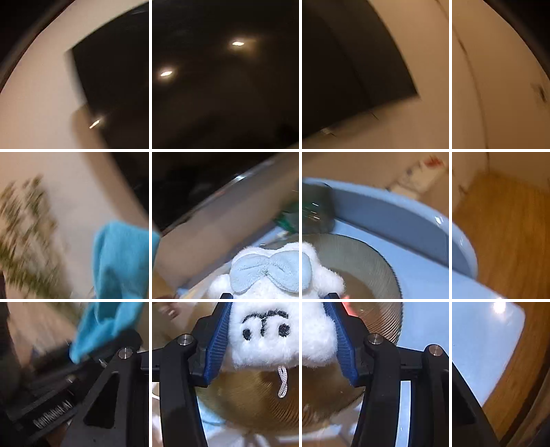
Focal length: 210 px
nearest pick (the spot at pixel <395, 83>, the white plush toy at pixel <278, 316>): white plush toy at pixel <278, 316>
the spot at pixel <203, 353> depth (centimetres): 6.8
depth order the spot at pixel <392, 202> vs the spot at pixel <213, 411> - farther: spot at pixel <392, 202>
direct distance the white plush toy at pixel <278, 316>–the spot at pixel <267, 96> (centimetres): 42.7
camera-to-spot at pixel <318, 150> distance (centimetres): 57.2
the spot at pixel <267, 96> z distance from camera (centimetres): 36.0
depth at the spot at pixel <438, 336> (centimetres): 17.4
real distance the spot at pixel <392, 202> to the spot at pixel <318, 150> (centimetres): 36.3
